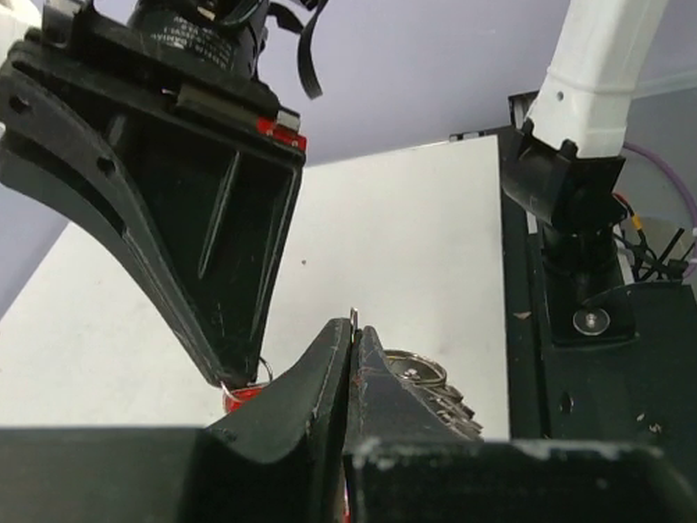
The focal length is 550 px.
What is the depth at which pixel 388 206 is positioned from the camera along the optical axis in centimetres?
68.8

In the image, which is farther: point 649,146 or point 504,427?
point 649,146

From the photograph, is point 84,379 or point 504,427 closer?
point 504,427

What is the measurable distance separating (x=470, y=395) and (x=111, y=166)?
373 mm

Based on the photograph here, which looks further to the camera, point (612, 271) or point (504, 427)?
point (612, 271)

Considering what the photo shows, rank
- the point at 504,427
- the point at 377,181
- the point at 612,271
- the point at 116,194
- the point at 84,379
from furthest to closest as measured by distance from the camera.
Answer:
the point at 377,181 → the point at 84,379 → the point at 612,271 → the point at 504,427 → the point at 116,194

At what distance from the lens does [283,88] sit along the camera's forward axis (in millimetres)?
786

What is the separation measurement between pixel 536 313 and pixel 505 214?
0.464ft

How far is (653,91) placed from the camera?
2.200 feet

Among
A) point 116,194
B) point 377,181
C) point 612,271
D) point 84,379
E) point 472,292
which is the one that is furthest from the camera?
point 377,181

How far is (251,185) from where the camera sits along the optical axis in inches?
7.85

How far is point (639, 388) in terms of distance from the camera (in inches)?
16.67

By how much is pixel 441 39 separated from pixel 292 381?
68.8 cm

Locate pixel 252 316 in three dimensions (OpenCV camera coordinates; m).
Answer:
(-0.033, 0.019, 0.189)

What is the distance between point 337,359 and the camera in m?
0.113

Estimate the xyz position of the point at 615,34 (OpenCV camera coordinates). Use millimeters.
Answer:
(182, -155, 366)

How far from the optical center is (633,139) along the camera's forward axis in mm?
623

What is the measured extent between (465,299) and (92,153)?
16.78 inches

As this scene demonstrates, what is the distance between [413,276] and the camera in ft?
1.942

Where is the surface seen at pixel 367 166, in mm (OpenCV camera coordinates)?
(28, -132, 765)

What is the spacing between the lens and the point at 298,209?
2.449ft

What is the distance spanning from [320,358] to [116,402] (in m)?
0.570

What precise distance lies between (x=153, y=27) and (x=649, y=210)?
0.508 metres
